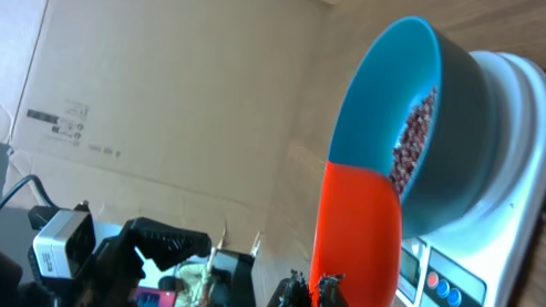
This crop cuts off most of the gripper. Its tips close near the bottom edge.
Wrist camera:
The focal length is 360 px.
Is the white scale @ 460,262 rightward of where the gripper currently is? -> Yes.
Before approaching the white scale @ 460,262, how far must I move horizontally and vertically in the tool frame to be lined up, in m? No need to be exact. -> It's 0.10 meters right and 0.10 meters down in the gripper's frame.
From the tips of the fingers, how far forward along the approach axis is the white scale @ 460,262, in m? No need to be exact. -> Close to 0.14 meters.
